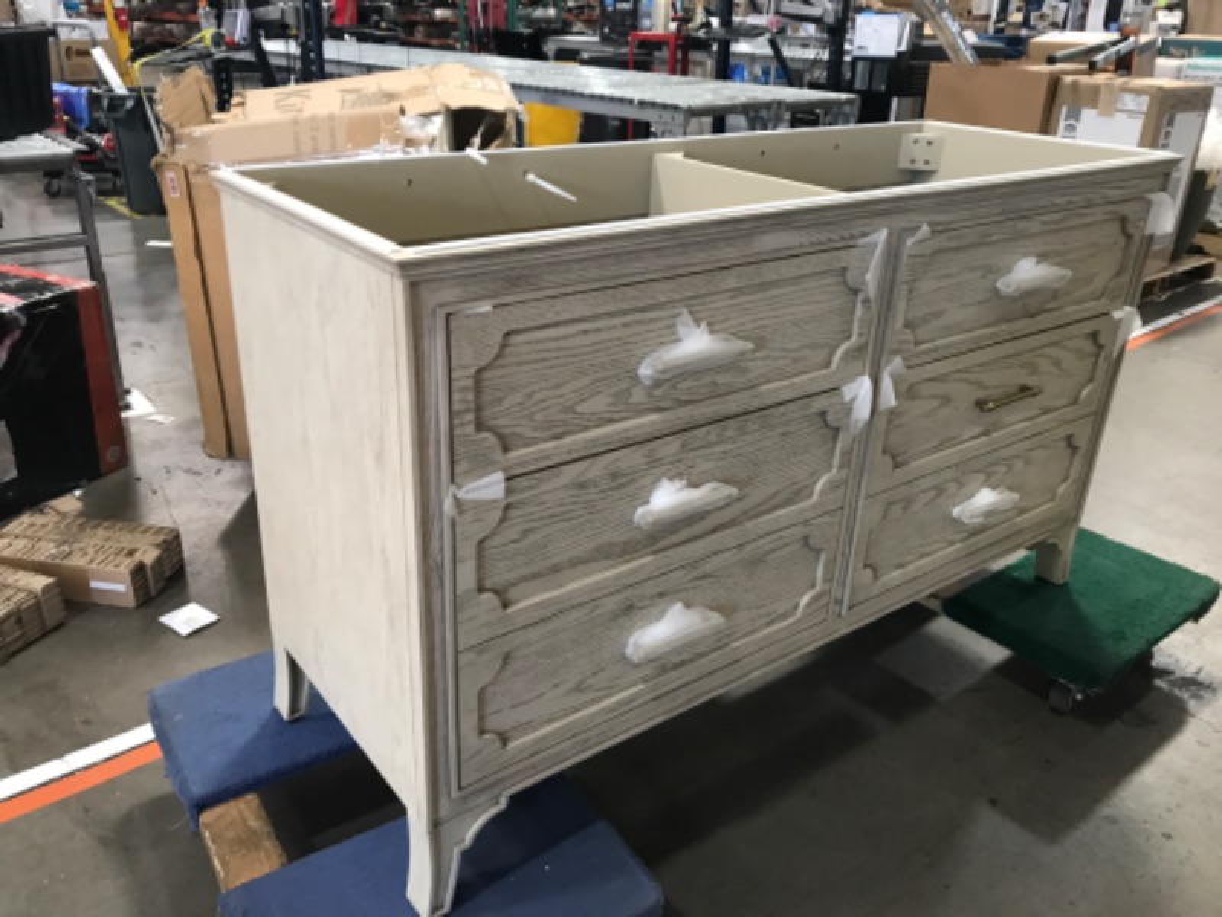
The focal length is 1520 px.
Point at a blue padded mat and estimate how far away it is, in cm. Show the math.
Position in the image: (235, 734)
Edge pixels: (155, 732), (350, 735)
Apparent span = √((350 - 155)² + (735 - 732)²) = 195 px
Actual span ≈ 37.6 cm
Depth = focal length · actual span / apparent span = 1520 · 37.6 / 195 = 293.1 cm
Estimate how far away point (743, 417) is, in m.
2.556
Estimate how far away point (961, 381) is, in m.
2.905
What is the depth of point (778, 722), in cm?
334.0
